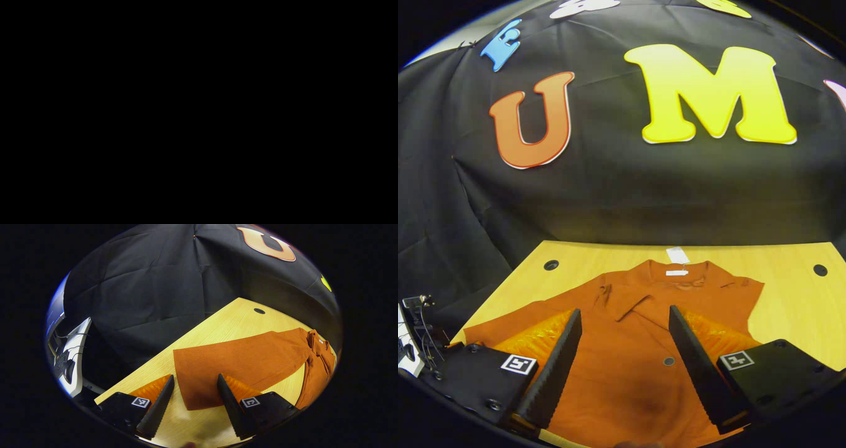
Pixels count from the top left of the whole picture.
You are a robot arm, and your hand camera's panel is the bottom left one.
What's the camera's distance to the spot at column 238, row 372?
6.3in
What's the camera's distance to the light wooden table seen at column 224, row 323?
11.1in
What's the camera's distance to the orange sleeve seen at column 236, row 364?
6.9in
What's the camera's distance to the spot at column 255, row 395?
3.0in
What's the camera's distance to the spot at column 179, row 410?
4.2in
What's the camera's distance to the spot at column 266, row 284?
13.9in
